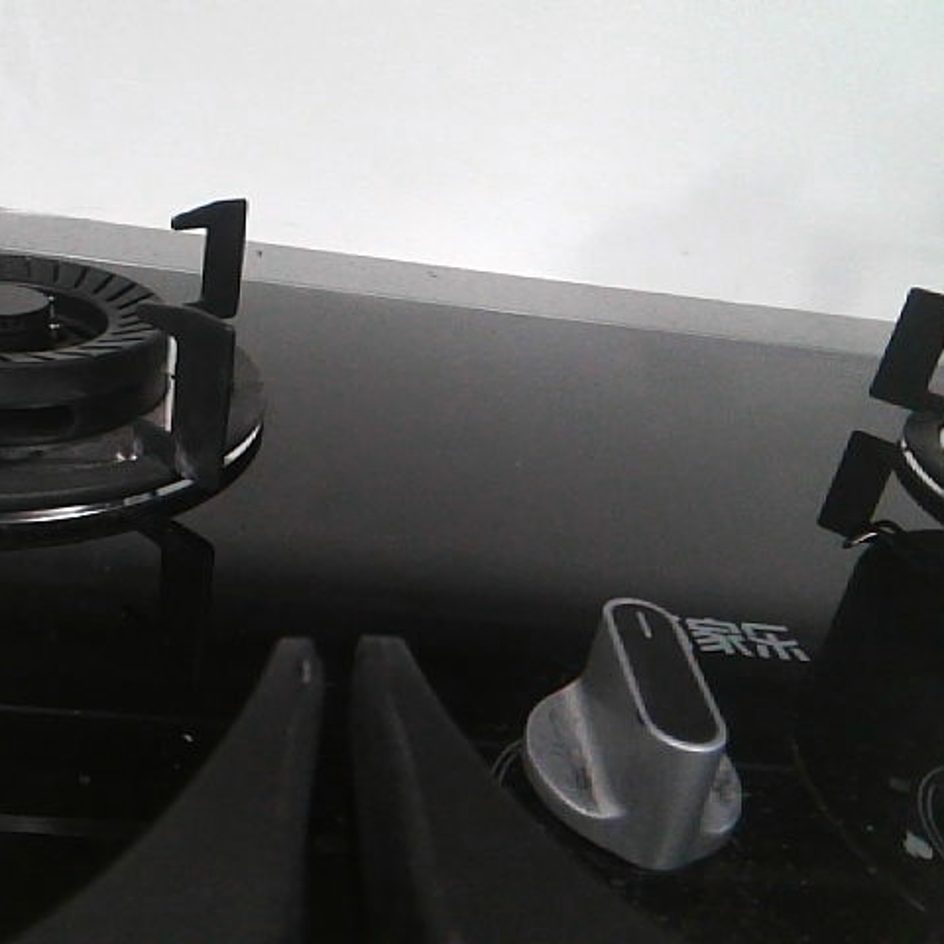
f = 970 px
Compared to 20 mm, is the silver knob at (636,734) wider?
yes
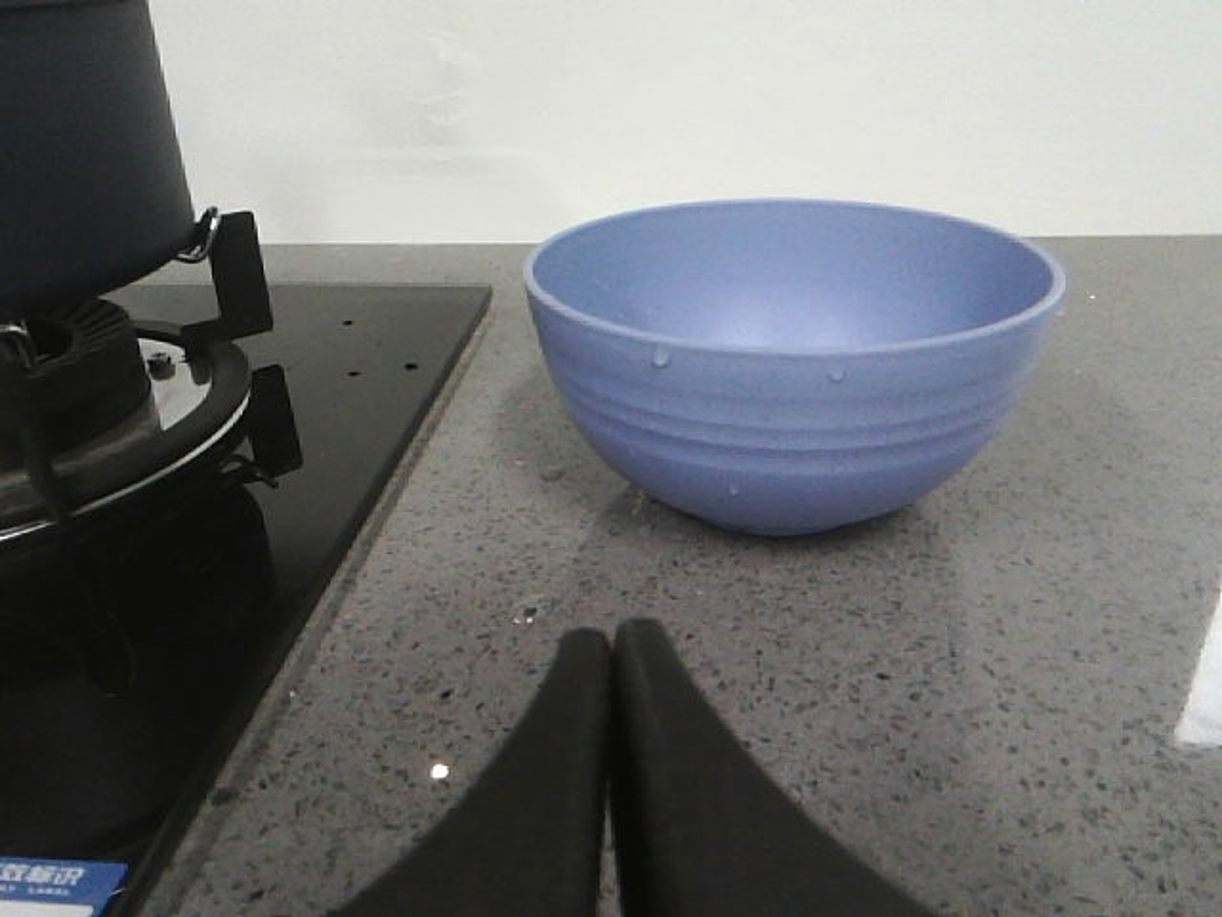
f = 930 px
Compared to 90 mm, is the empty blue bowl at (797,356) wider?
yes
